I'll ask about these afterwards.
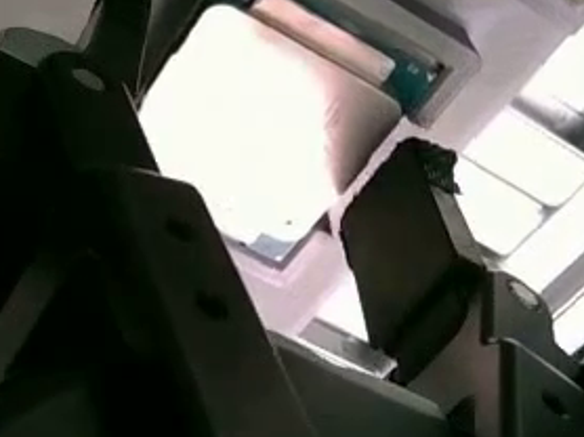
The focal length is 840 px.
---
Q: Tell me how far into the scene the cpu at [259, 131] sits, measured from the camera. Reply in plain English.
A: About 0.157m from the camera.
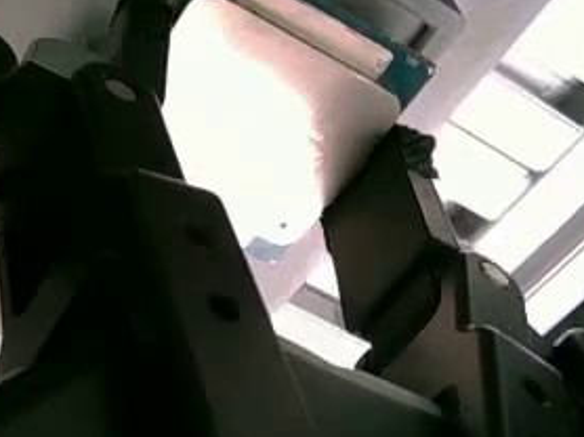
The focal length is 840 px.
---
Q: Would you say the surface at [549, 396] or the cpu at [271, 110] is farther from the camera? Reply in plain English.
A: The cpu at [271, 110], it's more distant.
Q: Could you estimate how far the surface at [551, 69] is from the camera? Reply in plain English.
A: It's about 0.188m away.
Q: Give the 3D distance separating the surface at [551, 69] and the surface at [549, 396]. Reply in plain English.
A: It comes to 0.108m.
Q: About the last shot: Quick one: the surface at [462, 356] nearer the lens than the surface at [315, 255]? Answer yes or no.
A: Yes.
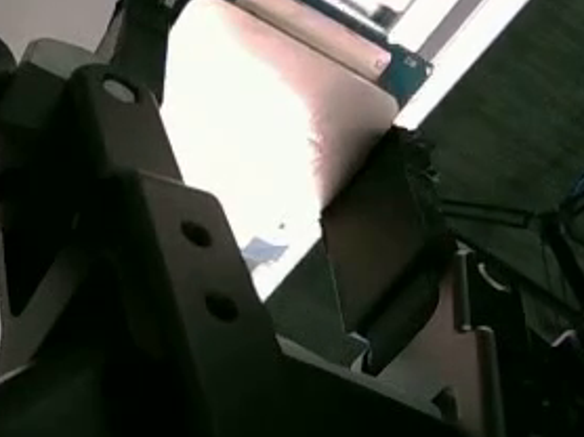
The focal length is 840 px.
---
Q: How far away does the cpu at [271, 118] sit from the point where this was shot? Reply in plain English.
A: About 0.144m.
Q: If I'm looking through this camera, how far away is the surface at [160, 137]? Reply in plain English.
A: About 0.102m from the camera.
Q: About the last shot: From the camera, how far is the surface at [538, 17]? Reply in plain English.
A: Close to 1.239m.
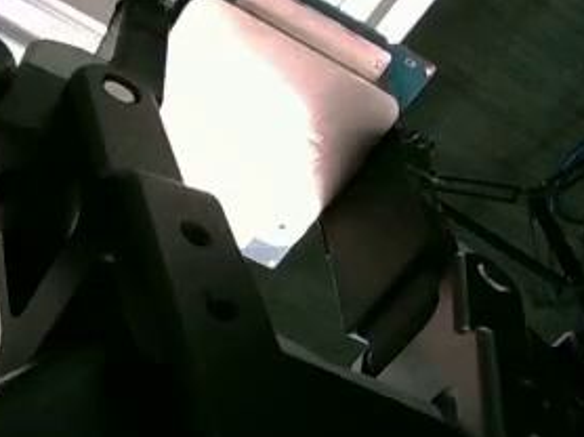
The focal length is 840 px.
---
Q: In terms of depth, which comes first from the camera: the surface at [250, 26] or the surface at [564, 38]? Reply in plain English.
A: The surface at [250, 26] is closer to the camera.
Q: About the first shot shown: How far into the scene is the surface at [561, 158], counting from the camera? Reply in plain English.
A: About 0.192m from the camera.
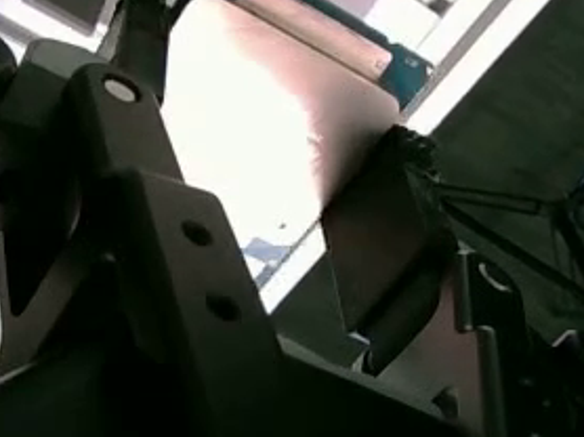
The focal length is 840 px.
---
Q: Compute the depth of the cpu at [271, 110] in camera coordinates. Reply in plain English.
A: Around 0.146m.
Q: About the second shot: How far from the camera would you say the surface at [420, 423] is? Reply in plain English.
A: About 0.091m from the camera.
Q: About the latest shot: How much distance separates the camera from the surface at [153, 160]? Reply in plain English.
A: 0.097m.
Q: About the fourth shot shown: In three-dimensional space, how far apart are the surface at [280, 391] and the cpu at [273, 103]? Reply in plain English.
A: It comes to 0.076m.
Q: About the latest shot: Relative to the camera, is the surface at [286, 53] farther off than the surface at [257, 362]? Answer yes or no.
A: Yes.
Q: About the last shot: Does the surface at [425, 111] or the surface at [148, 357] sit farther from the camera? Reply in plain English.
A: It would be the surface at [425, 111].
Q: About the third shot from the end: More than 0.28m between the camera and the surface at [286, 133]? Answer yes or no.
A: No.
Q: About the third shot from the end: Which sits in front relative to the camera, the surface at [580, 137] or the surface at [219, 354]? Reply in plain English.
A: Closer: the surface at [219, 354]
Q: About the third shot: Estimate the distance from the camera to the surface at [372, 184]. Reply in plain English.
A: Roughly 0.150m from the viewpoint.
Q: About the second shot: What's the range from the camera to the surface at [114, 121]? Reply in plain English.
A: The depth is 0.101m.
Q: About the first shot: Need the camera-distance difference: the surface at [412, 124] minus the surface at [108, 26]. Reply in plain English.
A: Looks like 0.047m.
